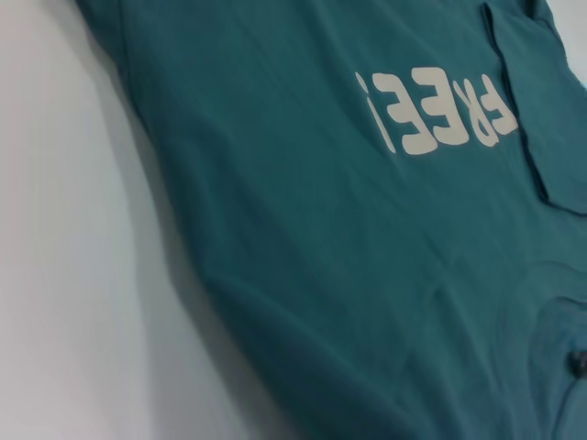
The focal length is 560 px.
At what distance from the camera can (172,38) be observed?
0.231m

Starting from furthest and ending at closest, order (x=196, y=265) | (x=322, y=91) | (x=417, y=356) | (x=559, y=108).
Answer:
(x=559, y=108) > (x=322, y=91) > (x=417, y=356) > (x=196, y=265)

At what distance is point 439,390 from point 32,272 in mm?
171

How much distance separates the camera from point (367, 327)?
23.3 cm

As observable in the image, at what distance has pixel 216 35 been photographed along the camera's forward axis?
0.833ft

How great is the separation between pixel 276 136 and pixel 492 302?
150mm

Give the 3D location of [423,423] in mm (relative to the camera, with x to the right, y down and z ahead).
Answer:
(56, 82, 231)

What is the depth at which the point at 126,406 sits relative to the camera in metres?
0.170

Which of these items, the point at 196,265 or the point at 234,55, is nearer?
the point at 196,265

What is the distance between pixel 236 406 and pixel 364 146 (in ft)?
0.499

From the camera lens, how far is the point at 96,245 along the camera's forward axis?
0.606 feet

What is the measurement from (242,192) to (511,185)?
226 mm

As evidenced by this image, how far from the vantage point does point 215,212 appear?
207 millimetres

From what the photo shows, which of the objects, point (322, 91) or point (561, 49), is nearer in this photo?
point (322, 91)

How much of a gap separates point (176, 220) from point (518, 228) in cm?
23.7

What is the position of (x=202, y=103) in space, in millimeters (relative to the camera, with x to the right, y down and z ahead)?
(-35, -49, 226)

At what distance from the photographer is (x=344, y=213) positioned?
0.255m

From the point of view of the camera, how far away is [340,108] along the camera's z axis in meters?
0.289

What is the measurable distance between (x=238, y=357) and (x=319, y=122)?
0.127 meters

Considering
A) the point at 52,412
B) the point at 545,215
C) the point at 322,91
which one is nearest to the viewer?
the point at 52,412

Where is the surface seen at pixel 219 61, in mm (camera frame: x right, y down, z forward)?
(-30, -71, 246)

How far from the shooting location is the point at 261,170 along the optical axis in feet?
0.767

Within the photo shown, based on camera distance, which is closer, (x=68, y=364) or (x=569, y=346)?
(x=68, y=364)
